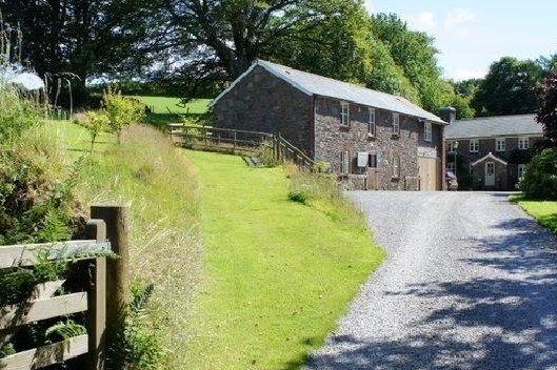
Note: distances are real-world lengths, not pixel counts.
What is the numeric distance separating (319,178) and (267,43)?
28251mm

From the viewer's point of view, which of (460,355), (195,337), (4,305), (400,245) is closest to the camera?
(4,305)

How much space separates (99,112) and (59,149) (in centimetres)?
1602

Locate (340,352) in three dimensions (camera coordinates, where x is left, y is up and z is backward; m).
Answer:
(-0.88, -2.38, -8.56)

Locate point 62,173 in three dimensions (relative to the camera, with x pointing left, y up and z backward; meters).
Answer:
(2.04, 0.10, -5.85)

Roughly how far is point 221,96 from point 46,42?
1745 centimetres

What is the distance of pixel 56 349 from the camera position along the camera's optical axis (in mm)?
4629

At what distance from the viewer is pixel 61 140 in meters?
6.23

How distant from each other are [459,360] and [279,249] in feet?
22.1

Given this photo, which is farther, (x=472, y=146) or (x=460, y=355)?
(x=472, y=146)

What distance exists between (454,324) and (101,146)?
42.3 feet

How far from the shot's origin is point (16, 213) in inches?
218

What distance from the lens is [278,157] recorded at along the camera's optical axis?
1261 inches

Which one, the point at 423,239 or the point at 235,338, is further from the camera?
the point at 423,239

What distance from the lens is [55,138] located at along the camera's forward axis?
6125mm

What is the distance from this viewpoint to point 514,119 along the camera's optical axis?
66014 millimetres

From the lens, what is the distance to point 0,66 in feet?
22.0

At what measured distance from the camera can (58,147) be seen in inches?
239

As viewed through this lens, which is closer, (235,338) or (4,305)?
(4,305)

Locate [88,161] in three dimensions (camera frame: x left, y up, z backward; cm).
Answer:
(249, 31, -814)

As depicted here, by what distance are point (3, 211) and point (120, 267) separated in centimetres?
116

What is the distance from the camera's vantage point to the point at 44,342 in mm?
4889

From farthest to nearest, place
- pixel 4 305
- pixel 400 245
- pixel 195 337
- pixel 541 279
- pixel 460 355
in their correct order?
pixel 400 245 > pixel 541 279 > pixel 460 355 > pixel 195 337 > pixel 4 305
